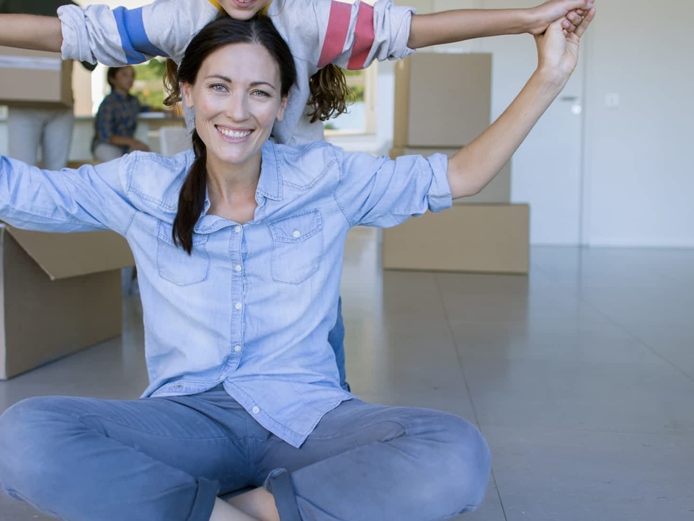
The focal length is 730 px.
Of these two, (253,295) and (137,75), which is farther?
(137,75)

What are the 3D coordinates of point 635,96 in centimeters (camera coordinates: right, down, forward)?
(223, -128, 576)

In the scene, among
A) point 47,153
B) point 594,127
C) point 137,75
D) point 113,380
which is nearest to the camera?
point 113,380

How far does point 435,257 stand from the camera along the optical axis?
169 inches

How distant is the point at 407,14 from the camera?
1.24 m

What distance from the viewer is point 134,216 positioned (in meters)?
1.12

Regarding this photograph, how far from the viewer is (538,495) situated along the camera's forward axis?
1322 millimetres

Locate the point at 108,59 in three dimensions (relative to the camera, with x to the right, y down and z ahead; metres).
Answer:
(-0.41, -0.35, 1.22)

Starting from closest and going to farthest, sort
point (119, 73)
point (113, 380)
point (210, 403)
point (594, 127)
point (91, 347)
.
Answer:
point (210, 403)
point (113, 380)
point (91, 347)
point (119, 73)
point (594, 127)

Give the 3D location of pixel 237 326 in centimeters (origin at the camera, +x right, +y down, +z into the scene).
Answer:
(-17, 10, 110)

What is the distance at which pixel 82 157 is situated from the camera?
483 cm

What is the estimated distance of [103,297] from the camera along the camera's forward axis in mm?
2362

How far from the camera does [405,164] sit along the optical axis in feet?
3.84

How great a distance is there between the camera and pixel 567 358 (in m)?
2.27

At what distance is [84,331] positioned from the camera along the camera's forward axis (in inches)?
88.6

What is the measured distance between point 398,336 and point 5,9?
225 cm

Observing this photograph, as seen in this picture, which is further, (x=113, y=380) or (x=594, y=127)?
(x=594, y=127)

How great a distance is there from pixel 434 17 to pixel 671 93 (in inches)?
203

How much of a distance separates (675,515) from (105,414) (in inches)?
36.5

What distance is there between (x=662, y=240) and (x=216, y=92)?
5.52m

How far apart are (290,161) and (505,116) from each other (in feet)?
1.14

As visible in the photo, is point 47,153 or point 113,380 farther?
point 47,153

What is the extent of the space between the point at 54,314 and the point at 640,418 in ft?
5.23
